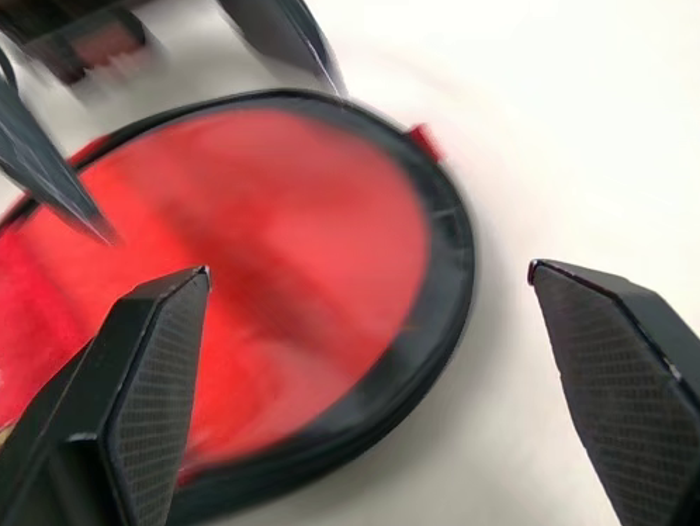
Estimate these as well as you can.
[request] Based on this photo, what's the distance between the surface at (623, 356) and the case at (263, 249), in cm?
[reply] 15.5 centimetres
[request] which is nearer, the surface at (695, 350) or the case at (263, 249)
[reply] The surface at (695, 350)
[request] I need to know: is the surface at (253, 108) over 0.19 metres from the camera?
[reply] Yes
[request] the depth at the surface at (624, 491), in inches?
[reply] 3.0 inches
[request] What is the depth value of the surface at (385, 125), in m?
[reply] 0.248 metres
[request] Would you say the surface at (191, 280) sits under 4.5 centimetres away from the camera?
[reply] No
